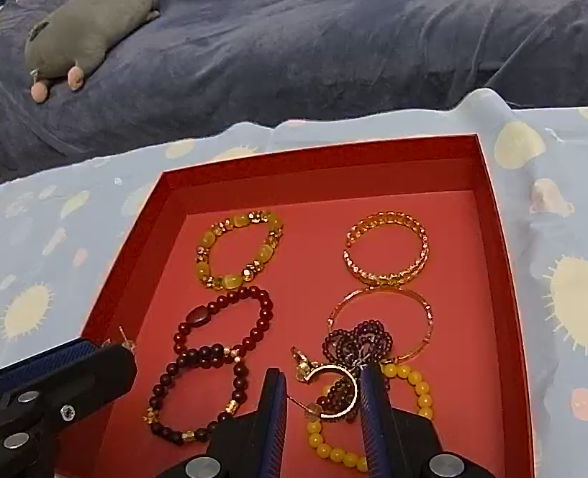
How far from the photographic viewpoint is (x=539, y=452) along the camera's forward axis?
0.172m

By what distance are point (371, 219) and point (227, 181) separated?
114 mm

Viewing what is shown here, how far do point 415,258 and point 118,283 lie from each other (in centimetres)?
19.6

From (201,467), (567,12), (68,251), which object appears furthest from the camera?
(567,12)

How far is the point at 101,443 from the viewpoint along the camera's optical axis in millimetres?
241

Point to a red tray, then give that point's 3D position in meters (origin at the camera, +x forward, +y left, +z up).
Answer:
(509, 294), at (0.194, -0.102, -0.025)

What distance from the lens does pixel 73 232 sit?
16.22 inches

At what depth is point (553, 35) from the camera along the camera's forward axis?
64.2 centimetres

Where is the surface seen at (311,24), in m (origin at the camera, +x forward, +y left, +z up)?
(0.789, -0.028, 0.414)

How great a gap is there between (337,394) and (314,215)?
0.476 ft

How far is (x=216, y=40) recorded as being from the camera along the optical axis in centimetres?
87.3

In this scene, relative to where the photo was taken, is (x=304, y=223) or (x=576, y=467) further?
(x=304, y=223)

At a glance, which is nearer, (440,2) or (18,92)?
(440,2)

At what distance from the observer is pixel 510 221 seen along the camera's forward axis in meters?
0.274

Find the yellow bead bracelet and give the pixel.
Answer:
(419, 391)

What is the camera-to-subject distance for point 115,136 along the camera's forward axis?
96.1 centimetres

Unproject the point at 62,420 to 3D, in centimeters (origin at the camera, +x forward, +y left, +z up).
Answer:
(10.9, 6.8, -5.1)

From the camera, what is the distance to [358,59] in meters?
0.764

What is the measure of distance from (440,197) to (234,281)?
0.157 m
